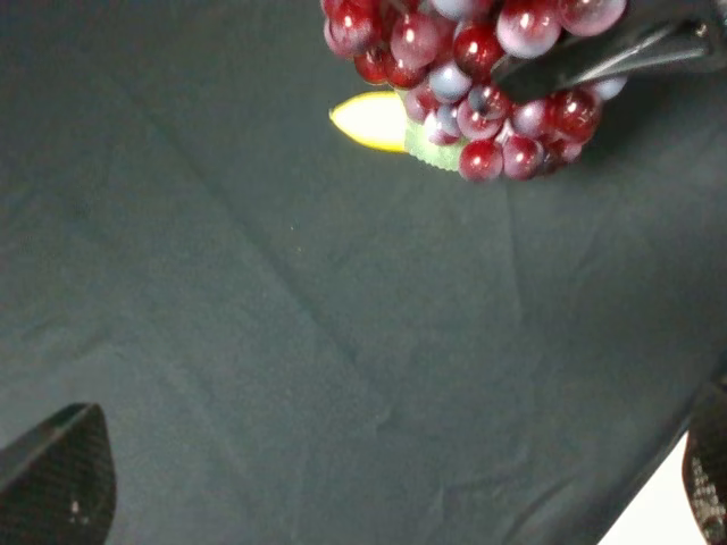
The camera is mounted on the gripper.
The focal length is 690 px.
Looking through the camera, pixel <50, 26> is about 48.5 cm away.
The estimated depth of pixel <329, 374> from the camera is 45.1 cm.
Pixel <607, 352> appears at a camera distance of 44.5 cm.
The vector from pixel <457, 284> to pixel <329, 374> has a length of 10.2 cm.
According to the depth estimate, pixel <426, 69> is 27.9 cm from the camera.
